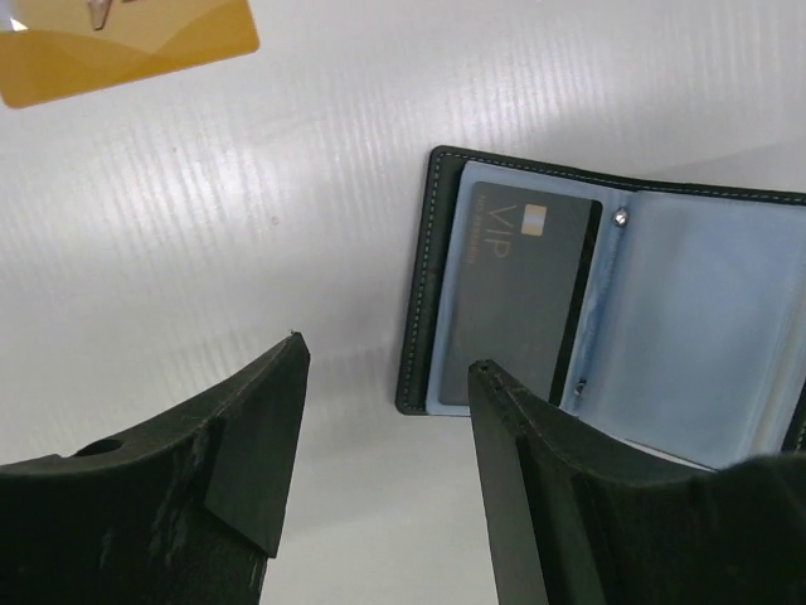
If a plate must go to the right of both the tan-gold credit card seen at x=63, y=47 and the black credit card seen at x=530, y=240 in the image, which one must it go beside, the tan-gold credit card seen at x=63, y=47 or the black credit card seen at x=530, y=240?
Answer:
The black credit card.
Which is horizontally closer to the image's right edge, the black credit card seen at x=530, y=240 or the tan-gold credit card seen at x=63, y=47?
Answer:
The black credit card.
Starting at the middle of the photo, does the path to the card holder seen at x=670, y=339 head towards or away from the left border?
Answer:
Away from.
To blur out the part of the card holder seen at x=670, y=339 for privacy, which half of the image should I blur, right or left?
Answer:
Right.
